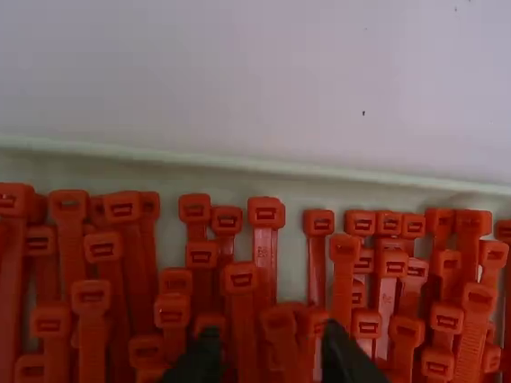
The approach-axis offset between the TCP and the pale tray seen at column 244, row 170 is 3 centimetres.
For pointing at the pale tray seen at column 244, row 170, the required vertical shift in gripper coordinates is up.
